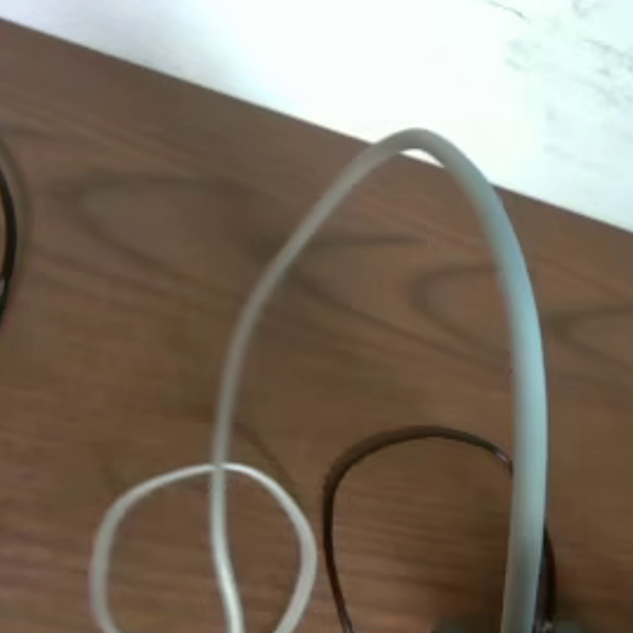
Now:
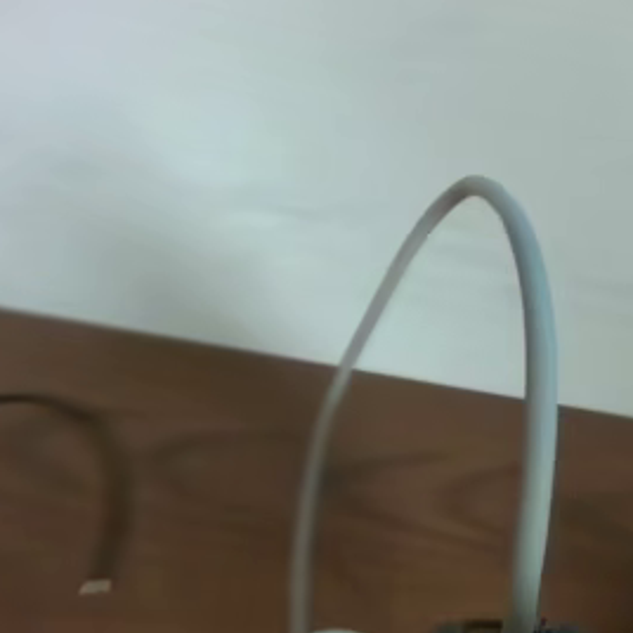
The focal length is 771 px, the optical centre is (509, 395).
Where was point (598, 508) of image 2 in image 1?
[578, 325]
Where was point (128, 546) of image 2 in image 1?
[23, 296]
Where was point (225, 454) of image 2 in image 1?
[150, 203]
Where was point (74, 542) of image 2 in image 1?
out of view
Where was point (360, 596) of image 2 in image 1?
[301, 387]
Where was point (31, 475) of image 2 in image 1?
out of view
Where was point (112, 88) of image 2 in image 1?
out of view
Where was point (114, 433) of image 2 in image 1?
[9, 156]
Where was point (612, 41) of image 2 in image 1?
out of view
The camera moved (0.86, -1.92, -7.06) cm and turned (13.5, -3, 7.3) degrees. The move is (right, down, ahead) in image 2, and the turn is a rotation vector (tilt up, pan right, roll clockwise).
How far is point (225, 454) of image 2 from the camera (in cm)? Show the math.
In image 1: (150, 203)
Lens distortion: small
Without the rotation = (150, 203) rotated by (-13.5, 3, -7.3) degrees = (196, 432)
Parallax in x = 196 - 225 = -29 px
Pixels from centre = 196 - 509 = -313 px
Depth = (focal length · move right - pixels from centre · move ahead) / parallax = (771 · 0.86 - (-313) · (-7.06)) / (-29) = (663.06 - 2209.78) / (-29) = -1546.72 / (-29) = 53.3 cm
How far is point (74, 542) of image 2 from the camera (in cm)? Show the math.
In image 1: out of view, so can't triangulate
Depth ≈ 45.3 cm
